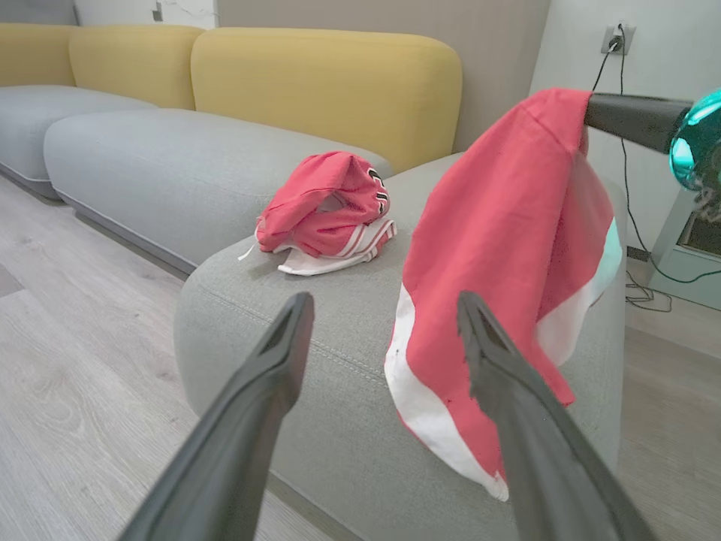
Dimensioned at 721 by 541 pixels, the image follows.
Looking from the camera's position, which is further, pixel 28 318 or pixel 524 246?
pixel 28 318

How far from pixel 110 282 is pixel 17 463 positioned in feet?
1.846

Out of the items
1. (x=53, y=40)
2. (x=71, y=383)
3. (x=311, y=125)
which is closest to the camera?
(x=71, y=383)

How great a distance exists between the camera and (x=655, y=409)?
2.526 feet

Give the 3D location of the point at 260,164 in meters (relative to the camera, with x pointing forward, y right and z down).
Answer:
(0.906, -0.243, -0.257)

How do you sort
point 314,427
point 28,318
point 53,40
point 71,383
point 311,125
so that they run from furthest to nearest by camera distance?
point 53,40 > point 311,125 > point 28,318 > point 71,383 > point 314,427

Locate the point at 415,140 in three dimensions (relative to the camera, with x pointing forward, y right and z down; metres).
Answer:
(1.129, 0.171, -0.408)

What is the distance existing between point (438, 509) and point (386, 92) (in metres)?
1.098

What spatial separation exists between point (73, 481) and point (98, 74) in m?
2.360

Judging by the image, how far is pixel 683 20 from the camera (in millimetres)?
933

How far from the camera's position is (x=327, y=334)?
0.413m

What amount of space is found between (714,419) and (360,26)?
63.42 inches

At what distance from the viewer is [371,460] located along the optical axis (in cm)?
38.0

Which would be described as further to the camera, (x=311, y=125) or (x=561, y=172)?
(x=311, y=125)

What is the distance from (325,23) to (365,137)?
0.605m

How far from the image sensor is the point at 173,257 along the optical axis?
3.418ft

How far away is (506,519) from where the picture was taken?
322mm

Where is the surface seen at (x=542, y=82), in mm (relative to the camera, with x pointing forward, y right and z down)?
(1207, 637, -664)

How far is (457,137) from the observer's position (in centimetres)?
126.0

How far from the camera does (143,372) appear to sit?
2.666 feet

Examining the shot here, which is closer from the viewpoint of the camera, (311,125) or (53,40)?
(311,125)

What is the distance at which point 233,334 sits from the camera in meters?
0.465

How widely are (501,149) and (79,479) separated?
78.1 centimetres
